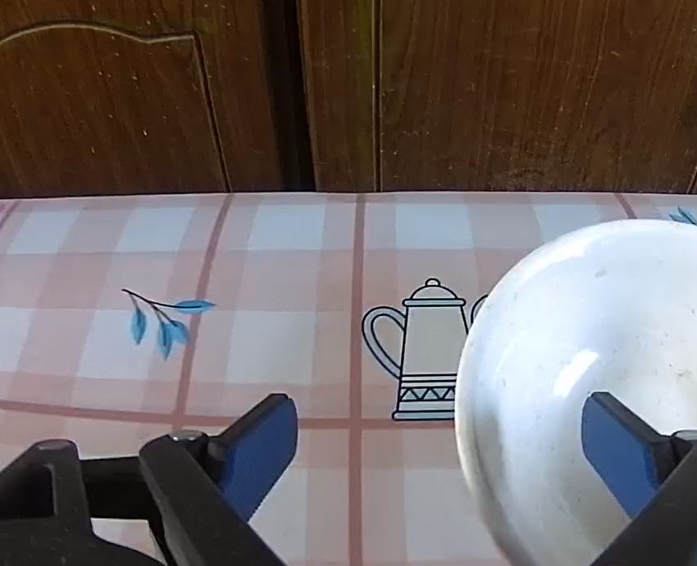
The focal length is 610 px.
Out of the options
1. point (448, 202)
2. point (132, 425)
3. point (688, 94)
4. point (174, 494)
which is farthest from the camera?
point (688, 94)

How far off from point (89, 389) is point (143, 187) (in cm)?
32.0

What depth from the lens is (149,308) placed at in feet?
0.83

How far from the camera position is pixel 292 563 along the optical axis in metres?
0.18

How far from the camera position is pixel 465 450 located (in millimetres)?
149

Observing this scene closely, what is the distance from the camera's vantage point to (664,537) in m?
0.06

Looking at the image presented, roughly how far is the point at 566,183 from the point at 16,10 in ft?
1.50

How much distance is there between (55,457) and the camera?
8.8cm

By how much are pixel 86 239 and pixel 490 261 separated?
0.633 feet

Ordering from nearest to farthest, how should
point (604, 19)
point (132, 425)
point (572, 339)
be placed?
1. point (572, 339)
2. point (132, 425)
3. point (604, 19)

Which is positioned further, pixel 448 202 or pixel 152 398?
pixel 448 202

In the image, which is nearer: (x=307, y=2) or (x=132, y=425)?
(x=132, y=425)

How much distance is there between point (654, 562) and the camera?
0.195 feet

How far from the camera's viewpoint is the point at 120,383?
22.9 cm

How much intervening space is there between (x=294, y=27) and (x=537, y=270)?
295 mm

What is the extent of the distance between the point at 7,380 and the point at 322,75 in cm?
28.8

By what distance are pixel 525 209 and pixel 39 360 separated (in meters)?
0.23

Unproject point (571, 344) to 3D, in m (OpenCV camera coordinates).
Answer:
(0.073, 0.021, 0.190)

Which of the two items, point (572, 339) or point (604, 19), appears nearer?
point (572, 339)

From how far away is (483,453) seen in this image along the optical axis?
0.15 meters

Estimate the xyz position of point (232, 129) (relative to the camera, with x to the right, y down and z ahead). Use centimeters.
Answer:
(-9.3, -11.9, 46.2)

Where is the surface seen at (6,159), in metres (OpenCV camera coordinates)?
(-0.322, -0.110, 0.494)

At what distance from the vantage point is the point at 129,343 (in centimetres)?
24.1
